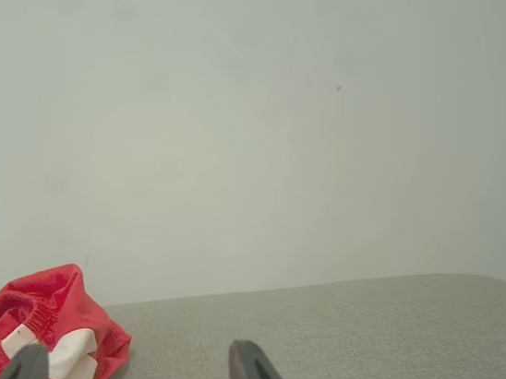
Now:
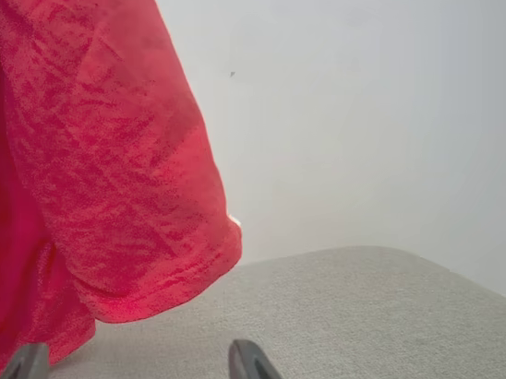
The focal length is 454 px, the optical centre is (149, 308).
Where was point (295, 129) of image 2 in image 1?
[396, 149]
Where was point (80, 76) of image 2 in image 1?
moved
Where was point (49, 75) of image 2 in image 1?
moved
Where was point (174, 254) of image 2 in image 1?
moved
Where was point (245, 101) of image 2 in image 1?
[346, 119]
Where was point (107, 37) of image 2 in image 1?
moved
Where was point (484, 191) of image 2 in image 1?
out of view
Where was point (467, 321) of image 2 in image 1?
out of view
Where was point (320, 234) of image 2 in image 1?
[413, 259]
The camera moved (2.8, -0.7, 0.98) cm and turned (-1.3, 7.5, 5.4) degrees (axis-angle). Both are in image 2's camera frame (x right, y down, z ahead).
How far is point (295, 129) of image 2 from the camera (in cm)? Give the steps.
In image 1: (396, 149)
Lens distortion: too large to triangulate
Depth ≈ 63.4 cm
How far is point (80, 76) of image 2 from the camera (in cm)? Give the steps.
In image 1: it moved, so can't triangulate
Depth ≈ 20.4 cm
